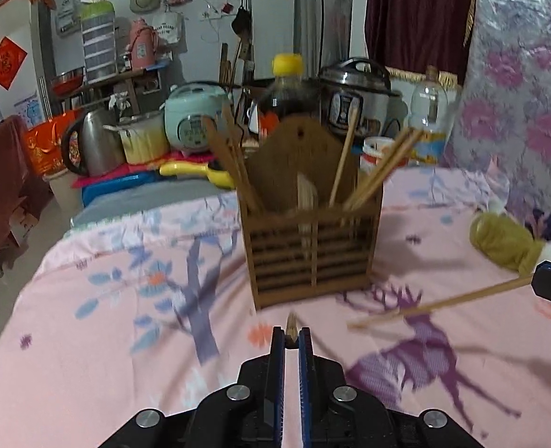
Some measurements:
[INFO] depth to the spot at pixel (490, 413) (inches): 7
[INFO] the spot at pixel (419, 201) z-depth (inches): 21
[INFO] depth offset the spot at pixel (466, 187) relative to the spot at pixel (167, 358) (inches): 13
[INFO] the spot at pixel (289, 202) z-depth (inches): 13
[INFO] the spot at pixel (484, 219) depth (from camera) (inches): 14
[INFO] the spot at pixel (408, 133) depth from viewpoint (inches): 10
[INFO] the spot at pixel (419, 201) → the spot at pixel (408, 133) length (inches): 13
